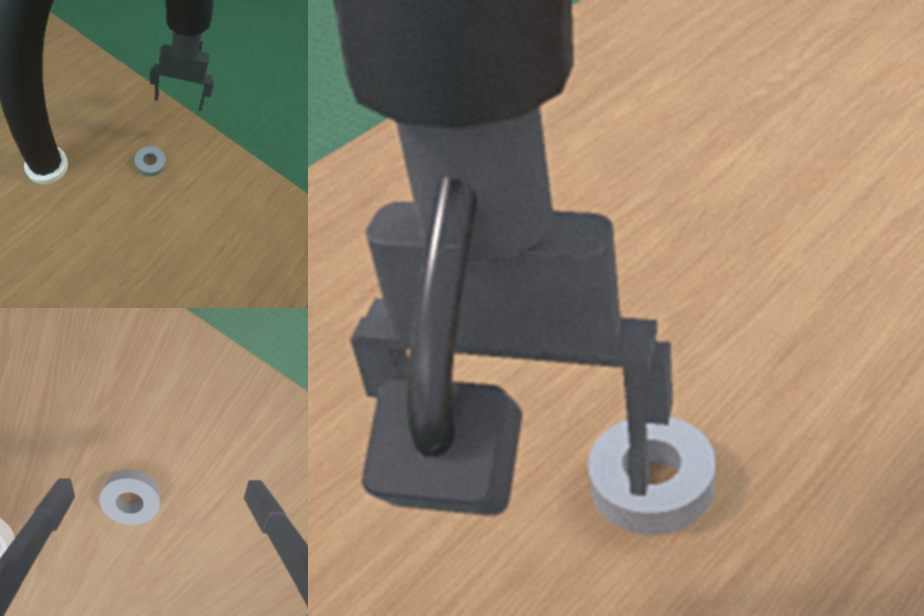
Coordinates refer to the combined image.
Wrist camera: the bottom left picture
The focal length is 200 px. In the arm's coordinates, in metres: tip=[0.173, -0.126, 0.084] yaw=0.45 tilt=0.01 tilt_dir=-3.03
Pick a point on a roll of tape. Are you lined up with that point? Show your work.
Roll of tape: pixel (126, 508)
Going straight down, the gripper lands at: (160, 419)
Gap right in the picture ≈ -0.040 m
Gap up in the picture ≈ -0.107 m
Picture right, in the arm's axes = (cos(yaw), sin(yaw)) = (cos(0.45), sin(0.45)) = (0.900, 0.435)
Picture up, in the arm's axes = (-sin(yaw), cos(yaw)) = (-0.435, 0.900)
Move = gap right × picture right + gap up × picture up = -0.040 × (0.900, 0.435) + (-0.107) × (-0.435, 0.900) = (0.011, -0.114) m
Target = tip + move = (0.173, -0.126) + (0.011, -0.114) = (0.184, -0.240) m
Distance to move = √(0.011² + (-0.114)²) = 0.115 m
Lined up (within 0.02 m)? 0.115 ≥ 0.02, so no
